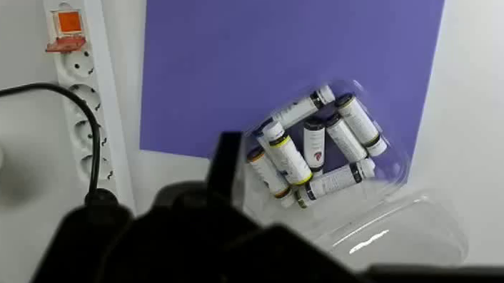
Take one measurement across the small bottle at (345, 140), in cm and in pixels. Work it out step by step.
Physical span: about 6.0 cm
Endpoints: (329, 117), (359, 159)
Apparent span = sqrt((359 - 329)^2 + (159 - 117)^2) = 52 px
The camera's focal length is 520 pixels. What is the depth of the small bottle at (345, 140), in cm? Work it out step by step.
Distance = focal length * physical span / apparent span = 520 * 6.0 / 52 = 60.0 cm
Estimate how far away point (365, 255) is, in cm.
66.4
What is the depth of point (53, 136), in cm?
62.8
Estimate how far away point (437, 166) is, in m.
0.63
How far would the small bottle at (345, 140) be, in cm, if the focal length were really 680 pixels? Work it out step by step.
Distance = focal length * physical span / apparent span = 680 * 6.0 / 52 = 78.5 cm
